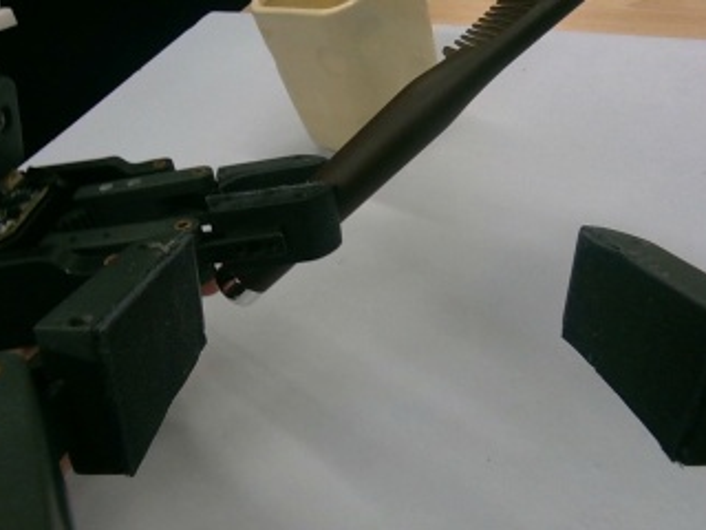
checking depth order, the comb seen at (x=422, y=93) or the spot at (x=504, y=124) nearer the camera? The comb seen at (x=422, y=93)
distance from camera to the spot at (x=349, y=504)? About 20.5 cm
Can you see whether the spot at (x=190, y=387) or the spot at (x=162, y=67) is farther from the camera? The spot at (x=162, y=67)
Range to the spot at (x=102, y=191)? About 16.8 cm
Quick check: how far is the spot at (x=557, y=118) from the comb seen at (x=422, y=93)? About 20.1 cm
